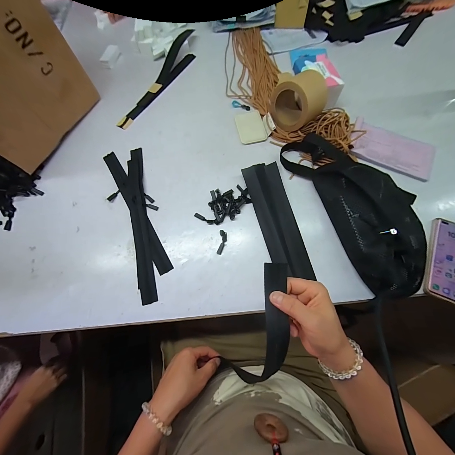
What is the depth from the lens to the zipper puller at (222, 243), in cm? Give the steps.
Edge pixels: (223, 229), (219, 255)
Physical size across the view ≈ 5.5 cm
Size in pixels = √((223 - 219)² + (255 - 229)²) = 26 px
Focal length ≈ 190 px
Distance from the camera = focal length × physical size / size in pixels = 190 × 5.5 / 26 = 40.2 cm
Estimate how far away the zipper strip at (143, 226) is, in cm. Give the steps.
Edge pixels: (133, 150), (149, 304)
Physical size across the view ≈ 35.1 cm
Size in pixels = √((149 - 133)² + (304 - 150)²) = 155 px
Distance from the camera = focal length × physical size / size in pixels = 190 × 35.1 / 155 = 43.0 cm
